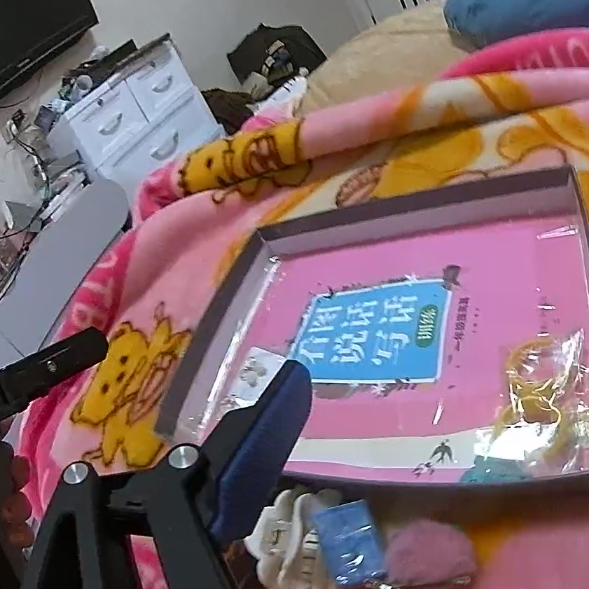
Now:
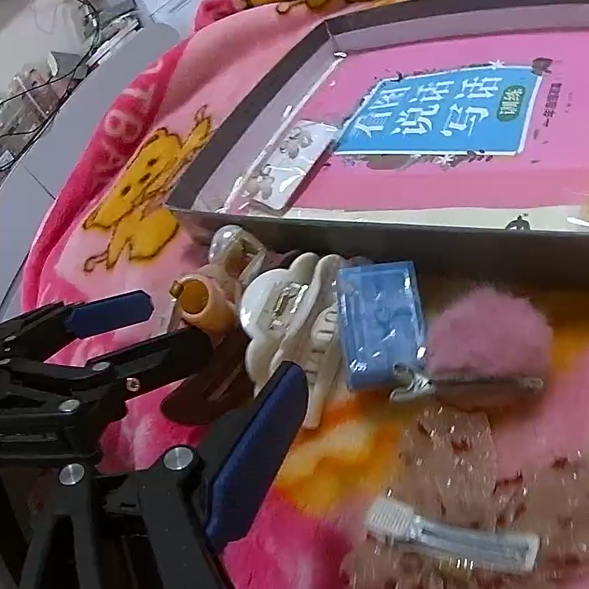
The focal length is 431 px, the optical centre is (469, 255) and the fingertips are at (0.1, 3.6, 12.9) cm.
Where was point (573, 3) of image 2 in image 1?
[476, 200]
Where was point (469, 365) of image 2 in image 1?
[415, 578]
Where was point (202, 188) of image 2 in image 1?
[180, 412]
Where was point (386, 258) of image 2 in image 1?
[345, 492]
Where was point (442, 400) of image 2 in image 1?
out of view
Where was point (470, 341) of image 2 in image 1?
[413, 564]
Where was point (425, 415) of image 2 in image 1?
out of view
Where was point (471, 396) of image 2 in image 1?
out of view
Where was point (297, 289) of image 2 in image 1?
[285, 525]
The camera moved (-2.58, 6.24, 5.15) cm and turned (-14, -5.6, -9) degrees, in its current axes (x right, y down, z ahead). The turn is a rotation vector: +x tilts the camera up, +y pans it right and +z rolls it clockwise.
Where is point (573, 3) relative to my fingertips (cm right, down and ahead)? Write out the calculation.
In image 1: (476, 200)
Lens distortion: too large to triangulate
Depth ~ 26.8 cm
Right of the camera ~ 7.6 cm
Down from the camera ~ -18.3 cm
From the fingertips = (right, down, depth) - fingertips = (7.6, -18.3, 26.8) - (0.1, 3.6, 12.9) = (7.5, -21.9, 13.9) cm
Is that point where the fingertips would close? no
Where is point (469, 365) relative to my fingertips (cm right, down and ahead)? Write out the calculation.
In image 1: (415, 578)
Lens distortion: too large to triangulate
Depth ~ 12.6 cm
Right of the camera = (x - centre x) * depth / focal length = (469 - 469) * 12.6 / 431 = 0.0 cm
Down from the camera = (y - centre y) * depth / focal length = (365 - 255) * 12.6 / 431 = 3.2 cm
From the fingertips = (right, down, depth) - fingertips = (0.0, 3.2, 12.6) - (0.1, 3.6, 12.9) = (-0.1, -0.4, -0.3) cm
Is that point where the fingertips would close? yes
